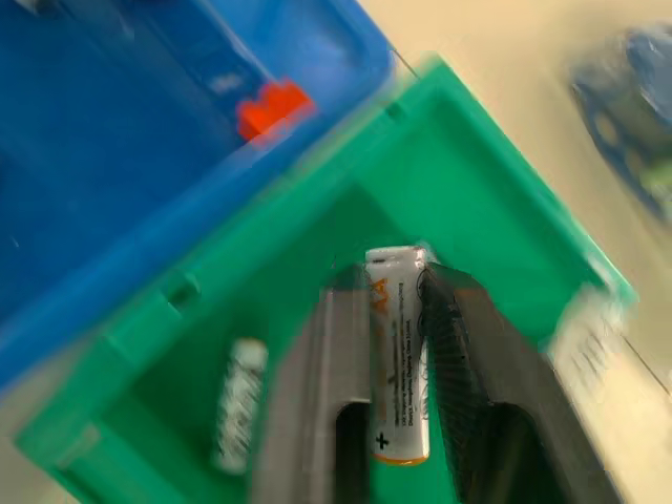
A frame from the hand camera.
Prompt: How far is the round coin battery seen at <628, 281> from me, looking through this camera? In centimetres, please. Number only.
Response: Not found

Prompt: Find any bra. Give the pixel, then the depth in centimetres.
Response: Not visible

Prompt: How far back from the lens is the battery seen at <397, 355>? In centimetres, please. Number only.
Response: 9.0

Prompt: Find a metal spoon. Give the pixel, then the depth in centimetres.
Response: Metal spoon not found

